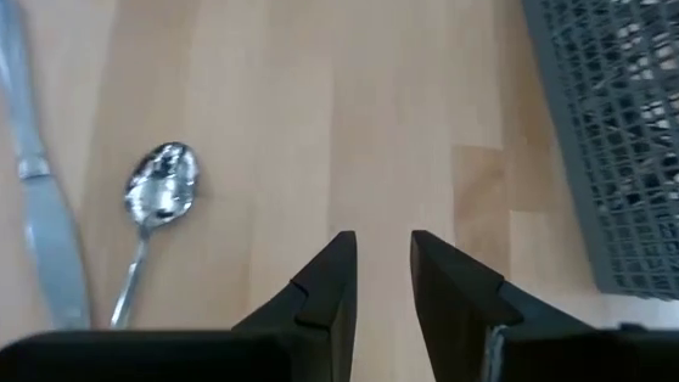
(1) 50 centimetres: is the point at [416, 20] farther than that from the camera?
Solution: No
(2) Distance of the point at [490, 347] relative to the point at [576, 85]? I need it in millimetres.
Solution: 325 millimetres
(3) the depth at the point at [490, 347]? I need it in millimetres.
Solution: 62 millimetres
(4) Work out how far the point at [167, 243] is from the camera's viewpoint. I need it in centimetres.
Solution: 22.9 centimetres
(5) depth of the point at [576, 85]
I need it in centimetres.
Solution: 31.6 centimetres
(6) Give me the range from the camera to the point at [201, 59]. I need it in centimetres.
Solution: 25.8 centimetres
